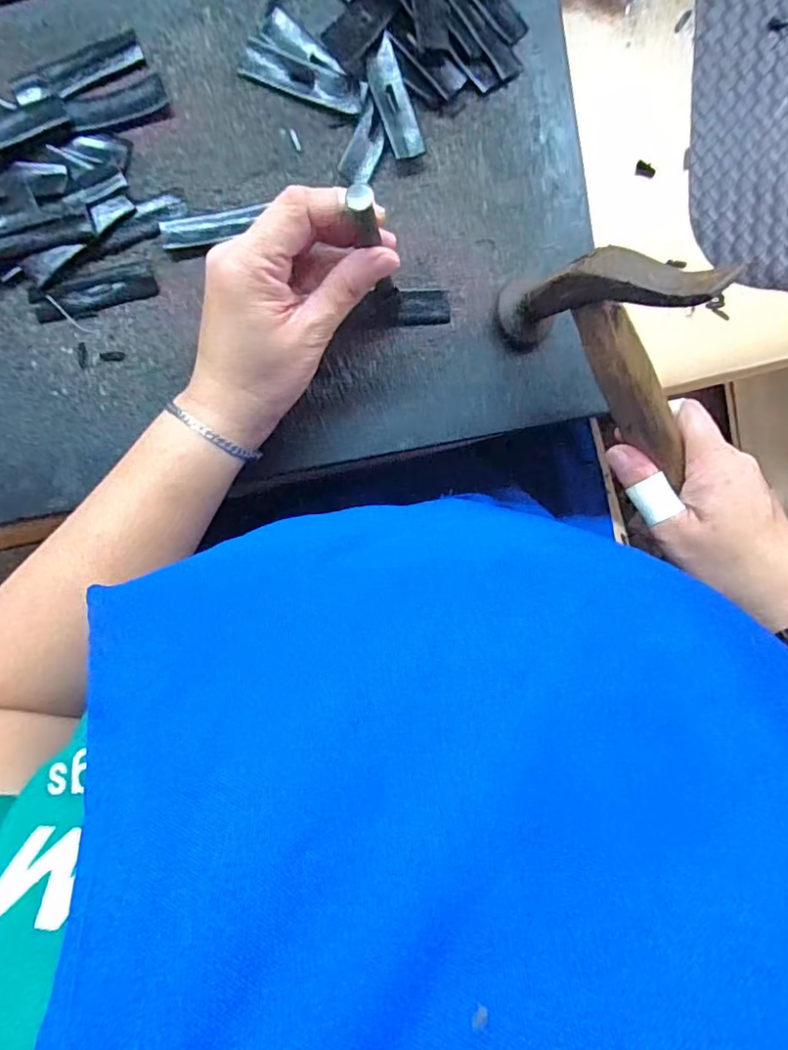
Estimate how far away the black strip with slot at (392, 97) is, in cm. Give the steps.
Endpoints: (383, 35), (423, 155)
Real size ~ 7.3 cm
Size in the image = sqrt((423 - 383)**2 + (155 - 35)**2) = 126 px
Focal length ~ 540 px
Depth = focal length * real size / size in the image = 540 * 7.3 / 126 = 31.3 cm
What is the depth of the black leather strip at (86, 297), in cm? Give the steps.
Endpoints: (34, 312), (154, 275)
Real size ~ 7.2 cm
Size in the image = sqrt((154 - 34)**2 + (312 - 275)**2) = 126 px
Depth = focal length * real size / size in the image = 540 * 7.2 / 126 = 30.9 cm
